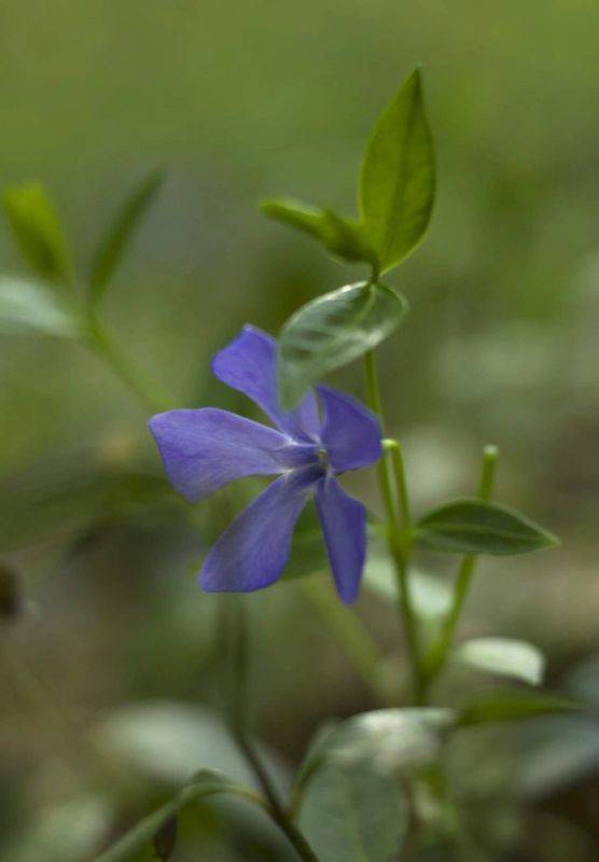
<question>what is distance of the purple flower to the camera
I need it in meters. Digits only.</question>
<answer>0.192</answer>
<question>Is the green stem at <396, 528> in excess of 0.1 m from the lens?</question>
<answer>Yes</answer>
<question>Find the depth of the spot at <378, 226>. I need it in meters. Digits only.</question>
<answer>0.185</answer>
<question>How far away from the viewer does the leaf pair at <380, 190> sit in meters? Digits only.</question>
<answer>0.185</answer>
<question>dist the spot at <501, 531> to the green stem at <396, 528> in meters? Digits only.</question>
<answer>0.016</answer>
<question>Give me the range from the camera to the spot at <244, 573>. I need it in meters. Digits only.</question>
<answer>0.181</answer>
<question>depth from camera for the spot at <464, 527>
I need it in meters. Digits only.</question>
<answer>0.191</answer>
